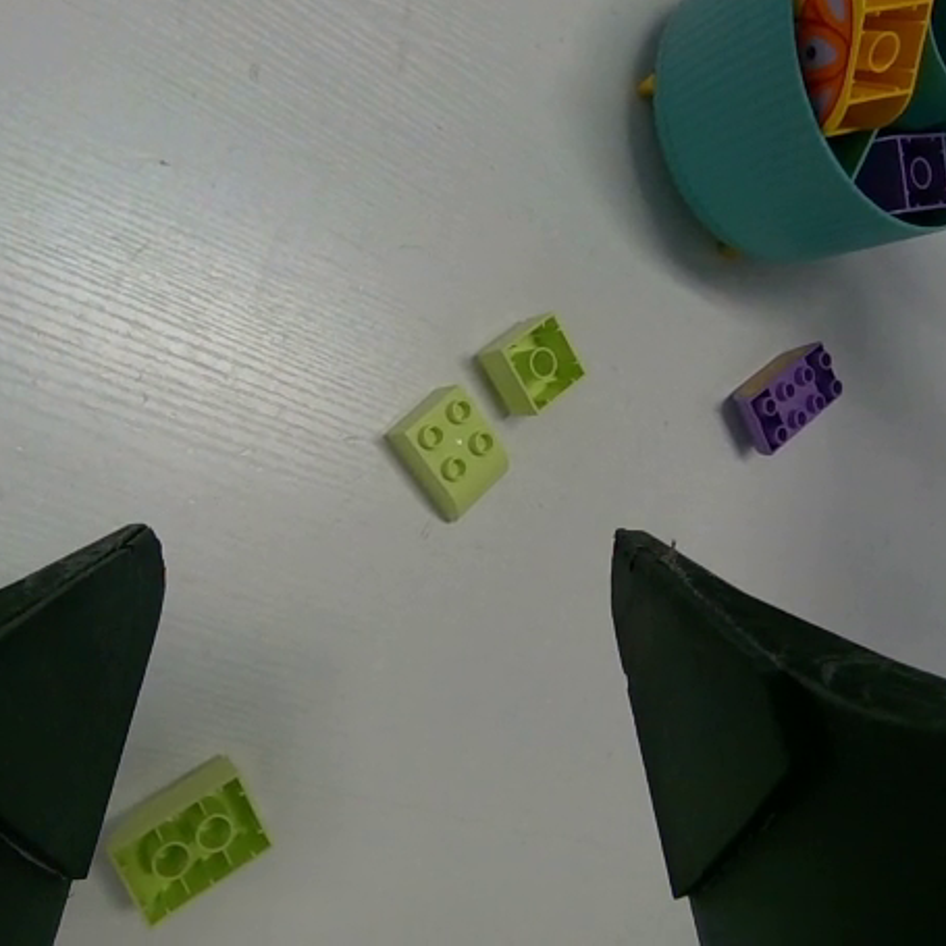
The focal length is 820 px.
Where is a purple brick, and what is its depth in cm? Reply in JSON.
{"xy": [795, 385], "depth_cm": 40.9}
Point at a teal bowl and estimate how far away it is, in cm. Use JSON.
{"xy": [749, 156], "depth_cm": 33.4}
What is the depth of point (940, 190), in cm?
34.5
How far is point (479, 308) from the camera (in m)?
0.35
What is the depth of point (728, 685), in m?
0.09
